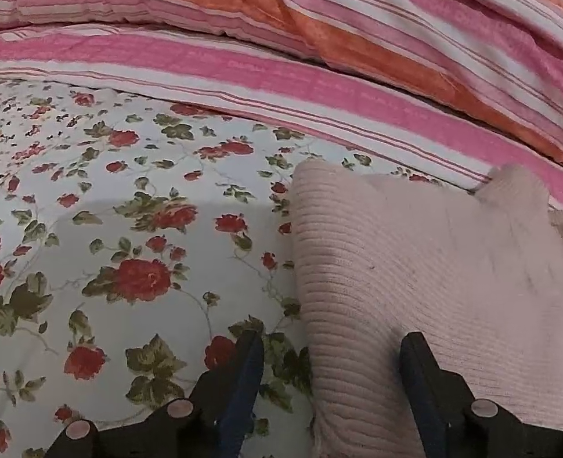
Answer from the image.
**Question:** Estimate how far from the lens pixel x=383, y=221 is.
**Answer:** ~156 millimetres

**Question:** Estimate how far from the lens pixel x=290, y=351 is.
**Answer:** ~118 millimetres

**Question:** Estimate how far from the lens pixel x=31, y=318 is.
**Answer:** ~102 millimetres

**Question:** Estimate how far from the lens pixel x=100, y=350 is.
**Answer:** ~101 millimetres

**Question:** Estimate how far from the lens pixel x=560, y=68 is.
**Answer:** ~235 millimetres

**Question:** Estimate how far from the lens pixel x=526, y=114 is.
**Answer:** ~271 millimetres

